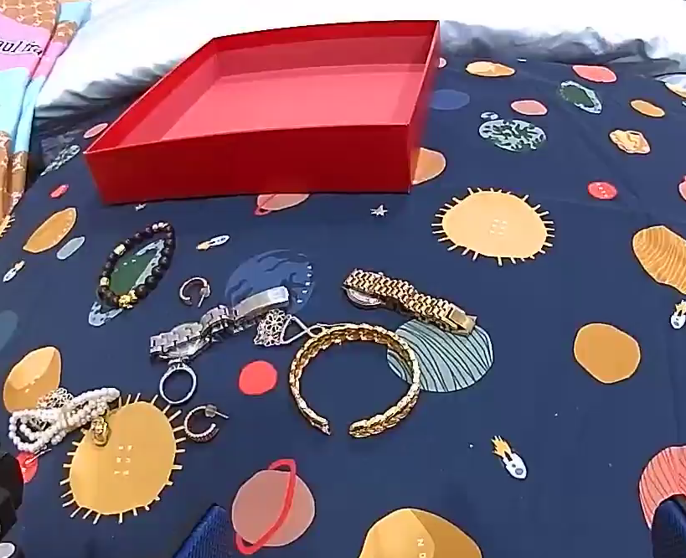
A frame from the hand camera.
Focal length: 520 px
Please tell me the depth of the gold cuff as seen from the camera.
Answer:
The depth at the gold cuff is 235 millimetres.
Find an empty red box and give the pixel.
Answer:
column 265, row 162
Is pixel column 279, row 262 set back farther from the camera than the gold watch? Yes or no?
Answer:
Yes.
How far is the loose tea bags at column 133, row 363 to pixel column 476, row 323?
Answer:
No loose tea bags in view, so I can't say.
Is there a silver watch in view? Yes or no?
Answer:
Yes.
